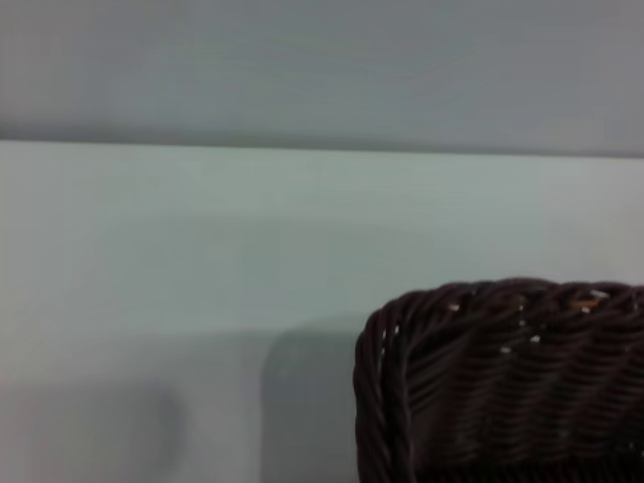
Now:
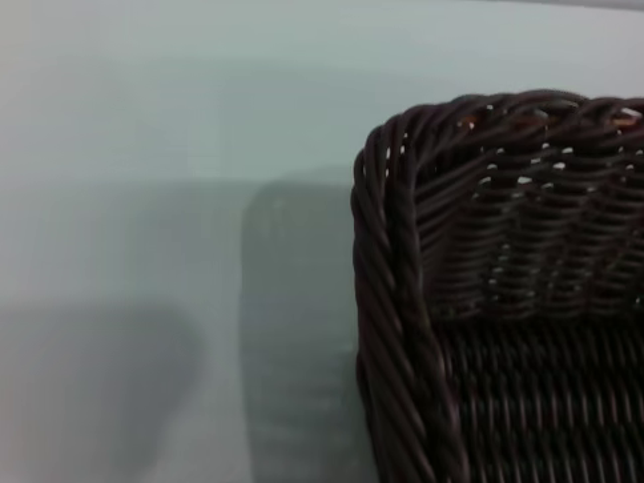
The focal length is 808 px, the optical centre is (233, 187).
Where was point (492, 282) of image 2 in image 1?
[486, 432]
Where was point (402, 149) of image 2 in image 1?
[396, 330]
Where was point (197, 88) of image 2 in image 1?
[221, 246]
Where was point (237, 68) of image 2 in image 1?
[255, 226]
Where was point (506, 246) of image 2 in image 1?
[495, 403]
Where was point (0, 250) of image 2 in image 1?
[52, 404]
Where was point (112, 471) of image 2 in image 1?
out of view
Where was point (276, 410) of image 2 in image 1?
out of view
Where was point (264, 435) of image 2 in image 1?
out of view
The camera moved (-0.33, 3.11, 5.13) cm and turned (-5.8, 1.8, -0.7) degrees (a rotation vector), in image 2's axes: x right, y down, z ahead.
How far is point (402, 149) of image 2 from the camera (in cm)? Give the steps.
Same point in image 1: (396, 330)
Lens distortion: small
With the camera's turn undone = (396, 330) rotated by (5.8, -1.8, 0.7) degrees = (367, 248)
Parallax in y = 248 − 149 = 99 px
Pixels from centre = 248 − 187 = 61 px
Depth = (focal length × move down − pixels from centre × move ahead) ÷ parallax = (808 × 3.11 − 61 × 5.13) ÷ 99 = (2512.88 − 312.93) ÷ 99 = 2199.95 ÷ 99 = 22.2 cm
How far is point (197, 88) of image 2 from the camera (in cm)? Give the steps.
Same point in image 1: (221, 246)
Lens distortion: small
With the camera's turn undone = (221, 246) rotated by (5.8, -1.8, 0.7) degrees = (195, 164)
Parallax in y = 164 − 88 = 76 px
Pixels from centre = 164 − 187 = -23 px
Depth = (focal length × move down − pixels from centre × move ahead) ÷ parallax = (808 × 3.11 − (-23) × 5.13) ÷ 76 = (2512.88 − (-117.99)) ÷ 76 = 2630.87 ÷ 76 = 34.6 cm
